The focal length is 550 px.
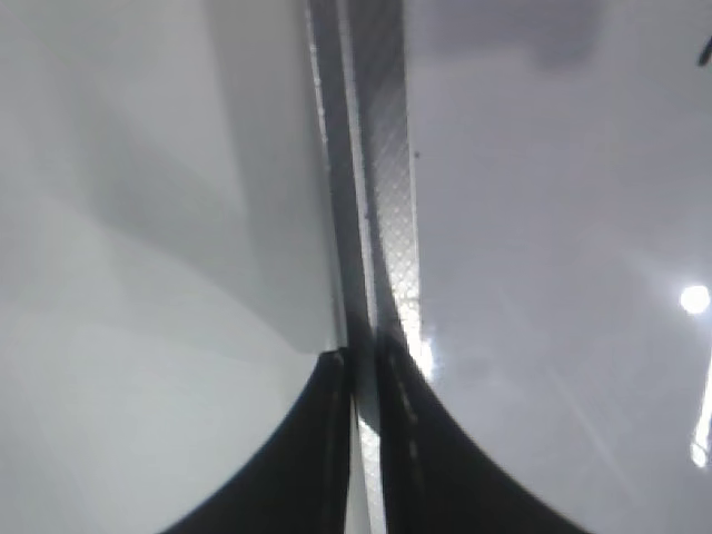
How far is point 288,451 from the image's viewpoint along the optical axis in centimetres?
7.9

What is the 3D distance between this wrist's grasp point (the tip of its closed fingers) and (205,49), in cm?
8.9

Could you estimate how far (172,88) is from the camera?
0.419 ft

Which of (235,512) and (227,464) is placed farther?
(227,464)

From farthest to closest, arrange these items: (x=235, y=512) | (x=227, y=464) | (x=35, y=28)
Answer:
(x=227, y=464)
(x=35, y=28)
(x=235, y=512)

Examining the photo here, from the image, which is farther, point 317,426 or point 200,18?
point 200,18

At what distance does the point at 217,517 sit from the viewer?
63 mm

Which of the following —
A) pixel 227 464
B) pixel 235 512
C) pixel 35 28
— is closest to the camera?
pixel 235 512

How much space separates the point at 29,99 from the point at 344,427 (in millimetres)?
102

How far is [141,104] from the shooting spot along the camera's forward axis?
128mm

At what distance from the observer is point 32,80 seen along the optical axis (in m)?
0.122

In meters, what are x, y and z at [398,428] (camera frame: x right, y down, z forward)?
(0.007, 0.028, 0.087)

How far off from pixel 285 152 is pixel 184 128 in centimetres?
2.5

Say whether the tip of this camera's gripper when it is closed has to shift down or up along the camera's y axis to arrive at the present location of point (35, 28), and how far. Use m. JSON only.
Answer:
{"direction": "up", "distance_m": 0.083}

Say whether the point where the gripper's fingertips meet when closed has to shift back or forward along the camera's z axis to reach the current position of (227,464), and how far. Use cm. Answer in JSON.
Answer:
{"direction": "forward", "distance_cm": 5.8}

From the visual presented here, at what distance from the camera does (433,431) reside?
0.278 ft

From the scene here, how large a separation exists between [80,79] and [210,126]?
29mm

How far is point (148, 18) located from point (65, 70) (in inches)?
0.87

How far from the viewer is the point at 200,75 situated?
127 mm

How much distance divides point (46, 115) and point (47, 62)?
12mm

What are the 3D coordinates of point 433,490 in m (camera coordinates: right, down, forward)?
(0.010, 0.031, 0.070)

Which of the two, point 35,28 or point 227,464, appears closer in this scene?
point 35,28

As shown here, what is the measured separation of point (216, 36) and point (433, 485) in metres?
0.103

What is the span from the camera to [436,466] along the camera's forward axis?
75 mm

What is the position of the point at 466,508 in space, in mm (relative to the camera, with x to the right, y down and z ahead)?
(13, 31, 66)

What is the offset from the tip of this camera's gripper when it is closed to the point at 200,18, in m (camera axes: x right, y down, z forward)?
(-0.037, -0.087, 0.003)

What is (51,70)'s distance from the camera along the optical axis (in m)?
0.122
